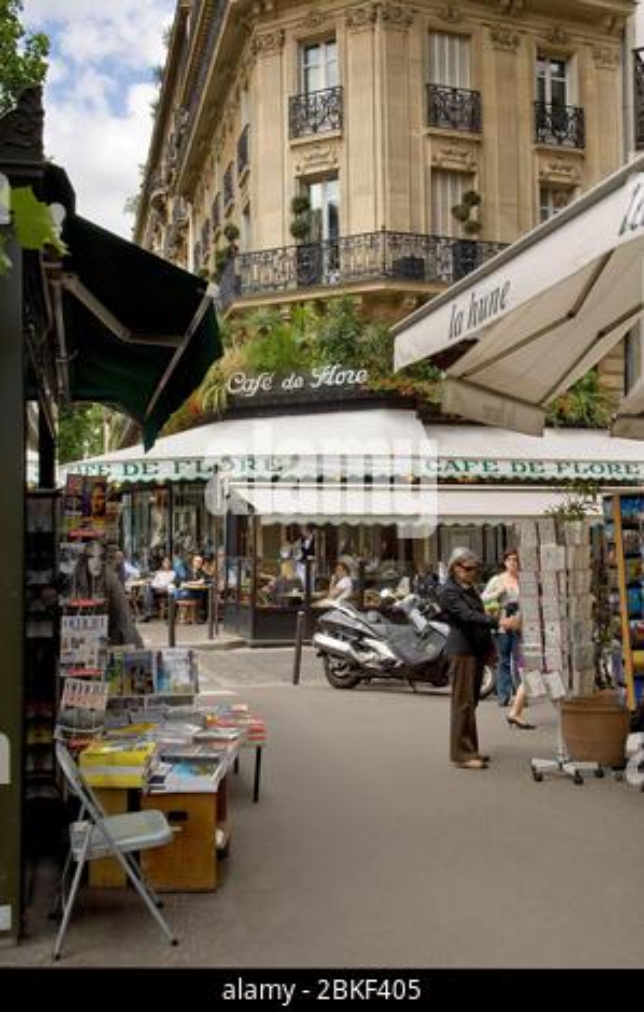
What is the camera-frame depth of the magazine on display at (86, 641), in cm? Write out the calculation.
Edge pixels: (83, 614), (83, 674)
Actual size across the view ≈ 32.7 cm
Apparent size = 674 − 614 = 60 px
Focal length ≈ 1100 px
Depth = focal length × actual size / apparent size = 1100 × 32.7 / 60 = 599.5 cm
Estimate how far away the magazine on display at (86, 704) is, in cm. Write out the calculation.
Edge pixels: (83, 678), (83, 732)
Actual size across the view ≈ 28.5 cm
Apparent size = 732 − 678 = 54 px
Depth = focal length × actual size / apparent size = 1100 × 28.5 / 54 = 580.6 cm
